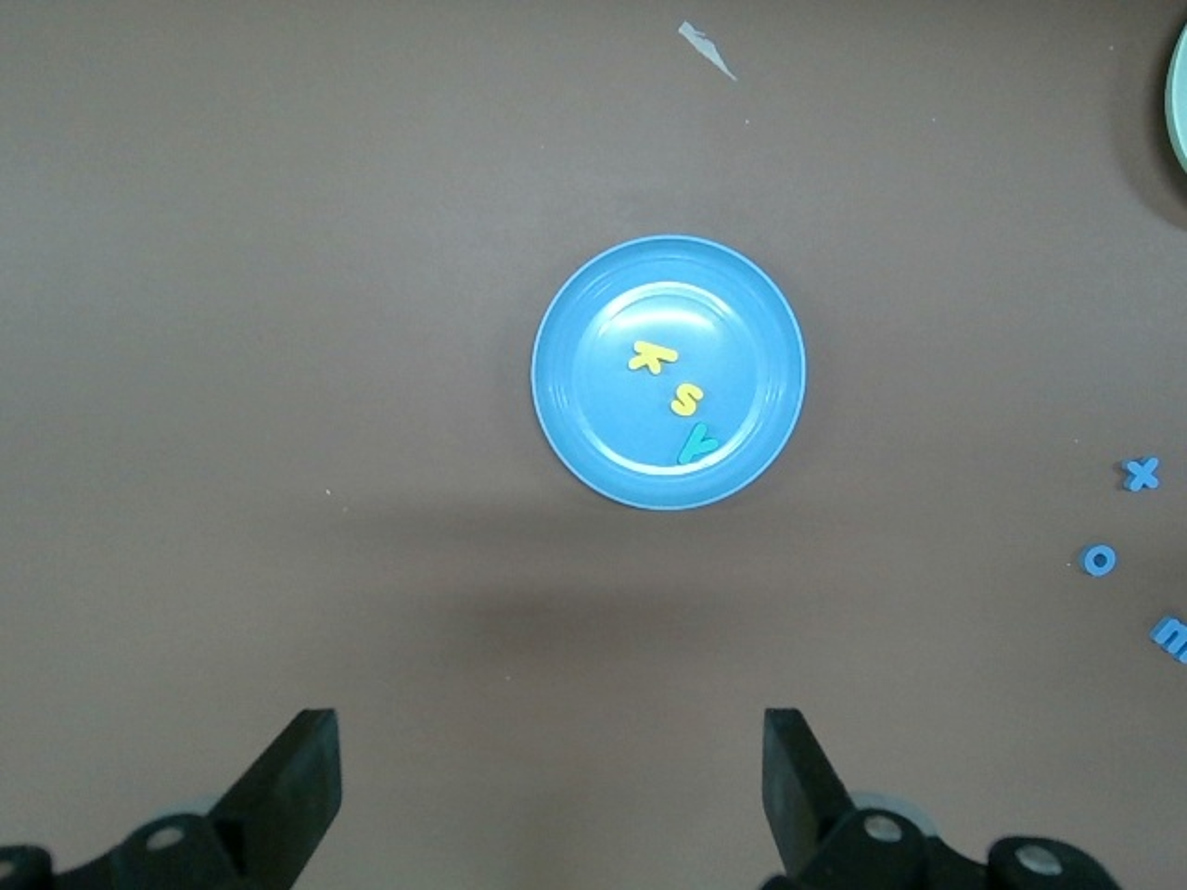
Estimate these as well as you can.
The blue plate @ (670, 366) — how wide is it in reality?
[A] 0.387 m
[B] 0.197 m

B

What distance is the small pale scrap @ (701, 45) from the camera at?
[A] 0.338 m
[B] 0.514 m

B

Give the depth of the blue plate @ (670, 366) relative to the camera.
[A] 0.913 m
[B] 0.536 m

B

